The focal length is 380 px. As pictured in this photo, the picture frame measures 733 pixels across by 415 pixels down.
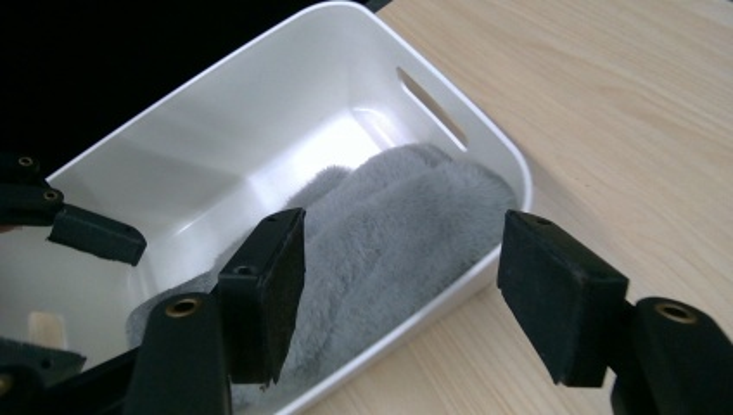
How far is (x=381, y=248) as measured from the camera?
19.3 centimetres

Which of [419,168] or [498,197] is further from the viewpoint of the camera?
[419,168]

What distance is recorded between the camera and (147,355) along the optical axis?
58mm

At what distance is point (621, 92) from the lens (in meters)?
0.268

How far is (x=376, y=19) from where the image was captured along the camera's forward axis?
0.741 feet

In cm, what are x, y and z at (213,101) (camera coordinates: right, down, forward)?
(-10.5, -7.3, 25.7)

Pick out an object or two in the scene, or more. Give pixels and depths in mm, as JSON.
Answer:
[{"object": "glove", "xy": [407, 215], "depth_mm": 196}, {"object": "bin", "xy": [260, 111], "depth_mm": 281}]

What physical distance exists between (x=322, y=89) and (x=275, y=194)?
9.1 cm

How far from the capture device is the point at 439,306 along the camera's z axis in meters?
0.154

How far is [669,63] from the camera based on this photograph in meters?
0.268

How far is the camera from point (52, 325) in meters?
0.242

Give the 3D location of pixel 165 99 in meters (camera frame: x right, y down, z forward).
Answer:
(-0.130, -0.070, 0.242)

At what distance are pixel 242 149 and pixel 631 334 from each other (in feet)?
0.923

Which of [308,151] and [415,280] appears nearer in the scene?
[415,280]

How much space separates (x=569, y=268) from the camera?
0.245 ft

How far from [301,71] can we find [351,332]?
0.186 m

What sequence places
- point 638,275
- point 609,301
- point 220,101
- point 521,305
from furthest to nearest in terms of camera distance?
point 220,101, point 638,275, point 521,305, point 609,301

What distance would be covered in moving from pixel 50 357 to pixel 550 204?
0.271m
